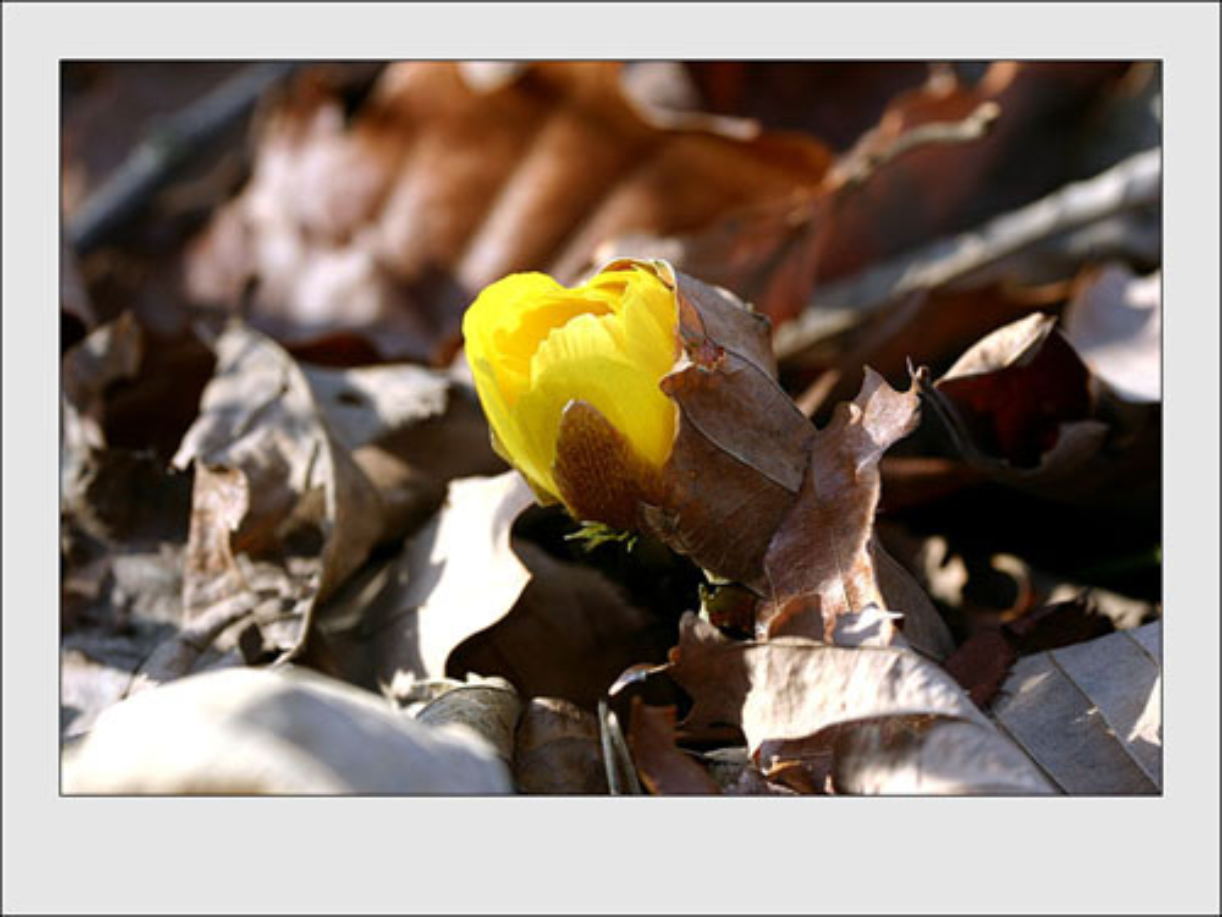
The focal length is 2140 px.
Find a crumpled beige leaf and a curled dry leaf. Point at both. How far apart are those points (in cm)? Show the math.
Crumpled beige leaf: pixel (274, 742), depth: about 20.9 cm
Curled dry leaf: pixel (468, 194), depth: about 38.5 cm
Difference in the image plane: about 7.6 cm
Depth difference = 38.5 - 20.9 = 17.6 cm
Total distance = sqrt(difference in the image plane^2 + depth difference^2) = sqrt(7.6^2 + 17.6^2) = 19.2 cm
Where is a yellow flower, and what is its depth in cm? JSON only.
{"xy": [578, 368], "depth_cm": 22.5}
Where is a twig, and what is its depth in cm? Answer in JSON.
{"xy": [971, 248], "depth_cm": 35.0}
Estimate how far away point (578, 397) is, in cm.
22.7
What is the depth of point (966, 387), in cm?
26.5
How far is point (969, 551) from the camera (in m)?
0.275
